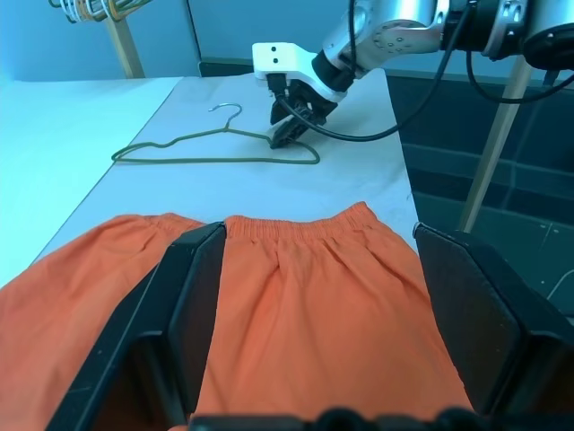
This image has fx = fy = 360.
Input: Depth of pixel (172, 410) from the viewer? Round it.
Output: 3 in
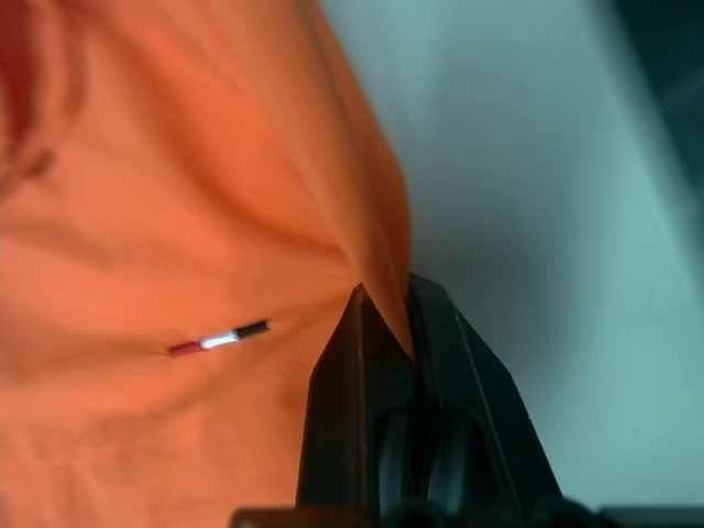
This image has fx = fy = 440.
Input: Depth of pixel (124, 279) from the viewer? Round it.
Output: 5 in
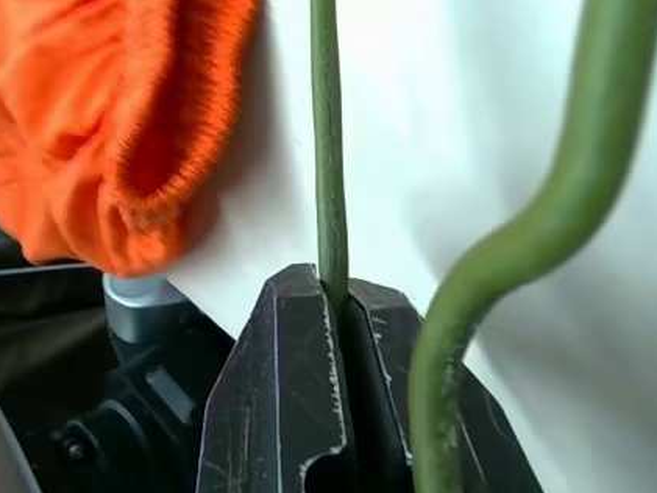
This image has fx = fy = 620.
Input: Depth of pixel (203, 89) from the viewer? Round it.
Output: 6 in
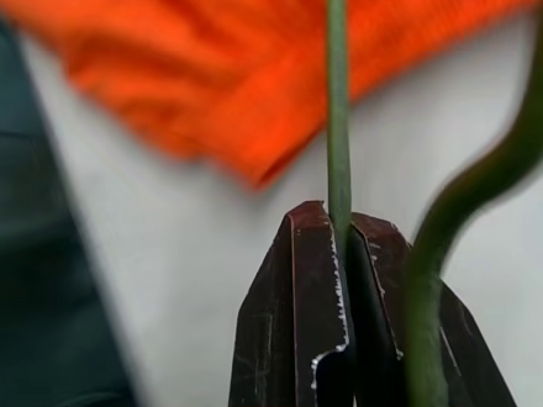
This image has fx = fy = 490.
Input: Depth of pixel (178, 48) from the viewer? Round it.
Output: 6 in
